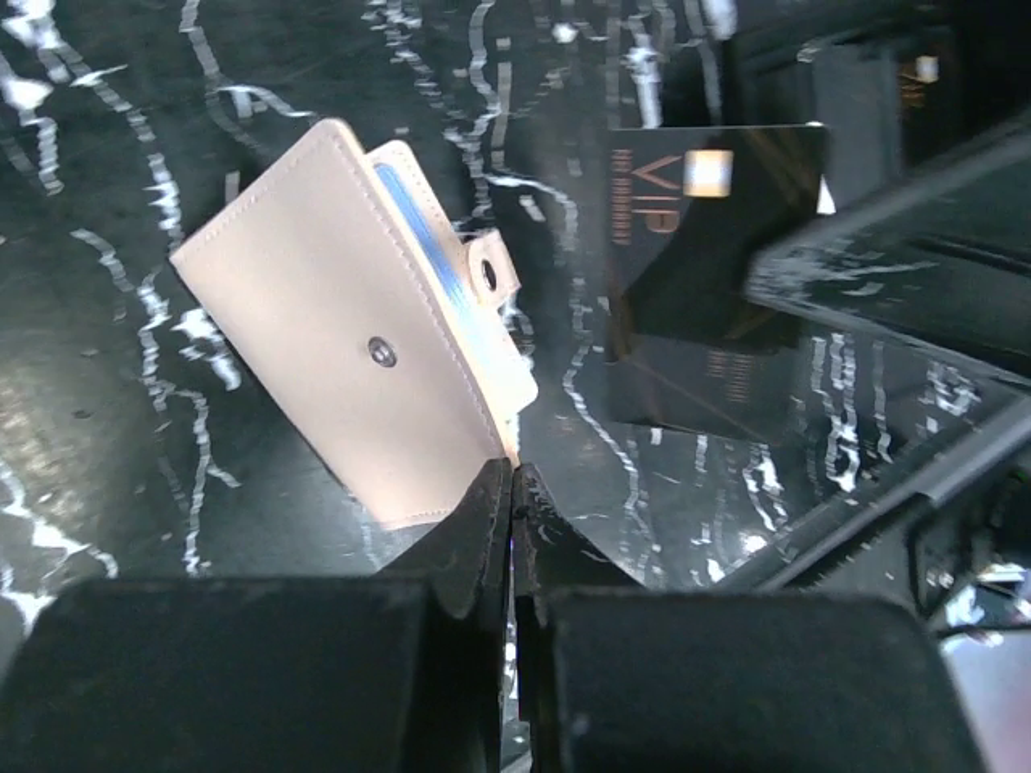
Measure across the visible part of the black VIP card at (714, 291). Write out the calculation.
True size: about 8.6 cm
Endpoints: (713, 433), (717, 128)
Apparent size = sqrt((717 - 713)^2 + (433 - 128)^2) = 305 px
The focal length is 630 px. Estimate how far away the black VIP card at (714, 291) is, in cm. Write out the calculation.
Distance from the camera = focal length * true size / apparent size = 630 * 8.6 / 305 = 17.8 cm
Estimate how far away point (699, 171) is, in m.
0.162
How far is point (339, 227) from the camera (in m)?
0.146
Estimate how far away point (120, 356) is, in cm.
17.9
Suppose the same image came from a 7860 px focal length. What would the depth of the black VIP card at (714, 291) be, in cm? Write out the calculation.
Distance from the camera = focal length * true size / apparent size = 7860 * 8.6 / 305 = 221.6 cm
